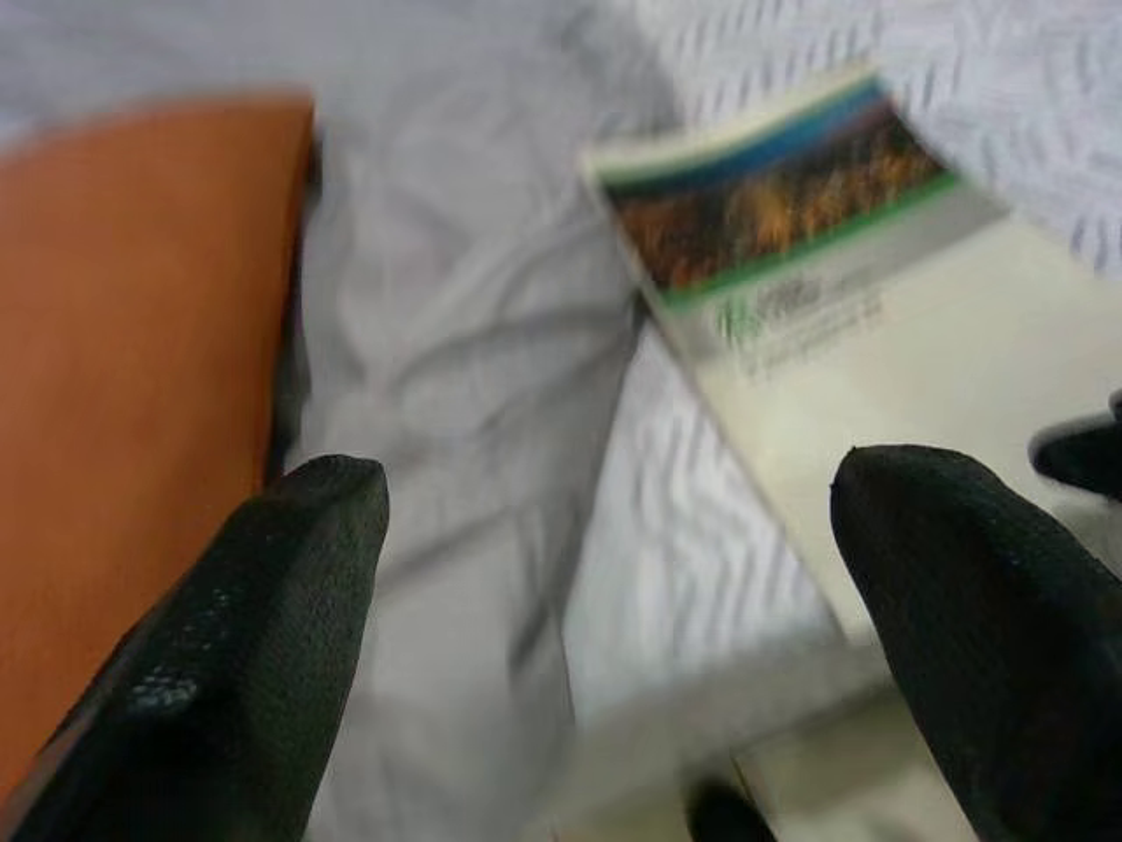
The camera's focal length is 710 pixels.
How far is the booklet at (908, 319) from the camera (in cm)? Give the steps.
Physical size ≈ 20.2 cm
Edge pixels: (714, 417), (1057, 246)
Apparent size = √((1057 − 714)² + (417 − 246)²) = 383 px
Depth = focal length × physical size ÷ apparent size = 710 × 20.2 ÷ 383 = 37.4 cm
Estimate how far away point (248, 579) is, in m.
0.065
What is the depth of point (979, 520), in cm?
6.9
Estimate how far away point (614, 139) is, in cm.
40.1
